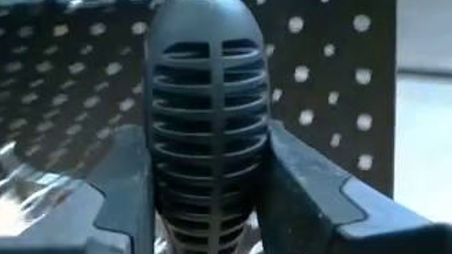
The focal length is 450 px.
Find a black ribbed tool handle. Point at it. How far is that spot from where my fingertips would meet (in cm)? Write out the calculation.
Where the fingertips would meet: at (204, 142), depth ≈ 10.9 cm
Black ribbed tool handle: at (208, 113), depth ≈ 8.4 cm
Ahead = object depth - fingertip depth = 8.4 - 10.9 = -2.5 cm
Right of the fingertips ≈ -0.2 cm
Down from the fingertips ≈ -1.0 cm
Distance = √(ahead² + right² + down²) = √((-2.5)² + (-0.2)² + (-1.0)²) = 2.7 cm
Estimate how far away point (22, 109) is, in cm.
30.7
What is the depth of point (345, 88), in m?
0.194
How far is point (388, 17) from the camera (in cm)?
17.0
